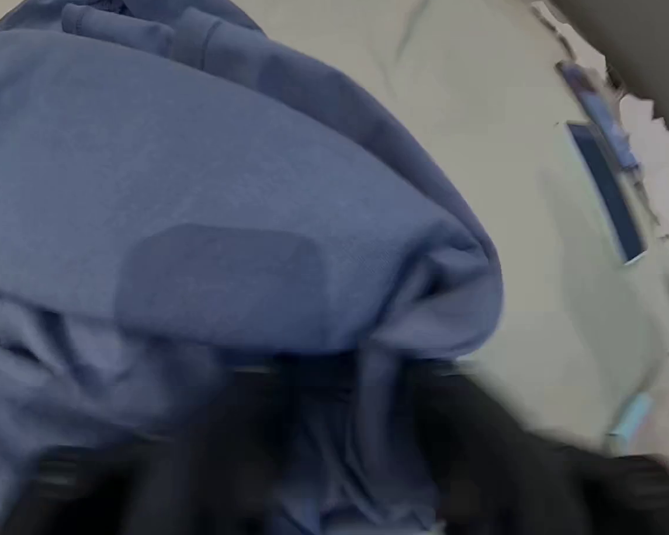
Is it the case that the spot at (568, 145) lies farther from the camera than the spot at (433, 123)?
Yep

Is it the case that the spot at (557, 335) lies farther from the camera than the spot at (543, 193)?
Nope

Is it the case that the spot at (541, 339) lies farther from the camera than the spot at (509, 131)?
Nope

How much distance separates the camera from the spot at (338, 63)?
0.182 metres

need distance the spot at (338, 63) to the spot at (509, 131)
0.149 metres

